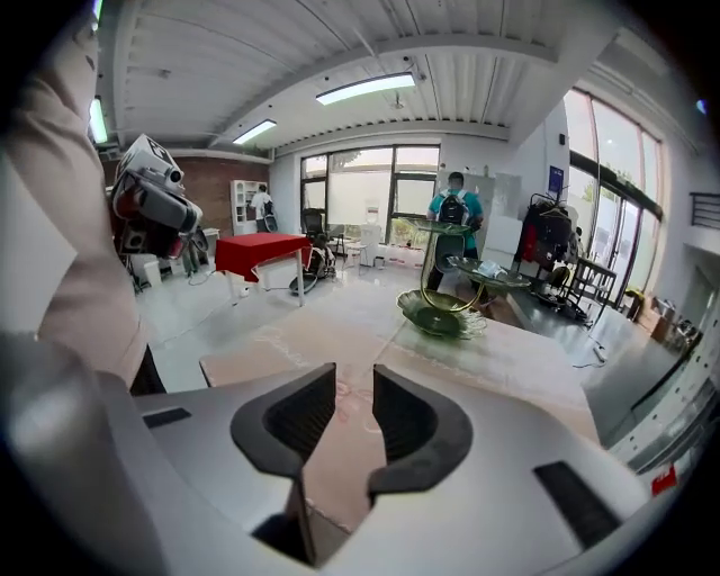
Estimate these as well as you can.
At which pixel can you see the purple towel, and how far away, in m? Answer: This image doesn't seem to have a purple towel in it.
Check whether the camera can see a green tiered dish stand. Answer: yes
